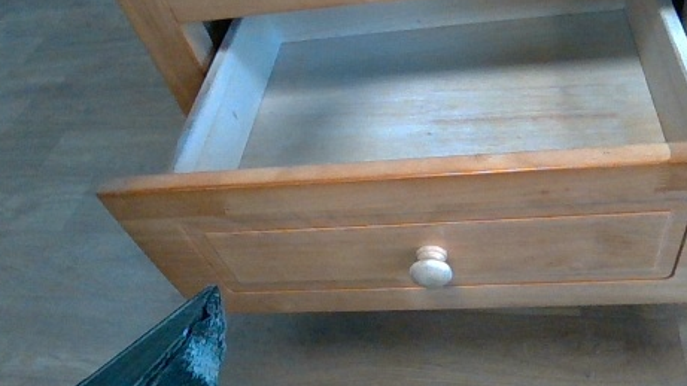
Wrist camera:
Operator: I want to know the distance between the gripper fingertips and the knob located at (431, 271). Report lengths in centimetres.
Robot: 23.9cm
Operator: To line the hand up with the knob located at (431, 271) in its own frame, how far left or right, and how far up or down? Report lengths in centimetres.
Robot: right by 0.5cm and down by 15.0cm
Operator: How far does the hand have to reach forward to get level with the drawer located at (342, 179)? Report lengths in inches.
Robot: 7.4in
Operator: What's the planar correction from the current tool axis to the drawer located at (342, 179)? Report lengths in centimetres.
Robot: left by 4.3cm and down by 9.0cm
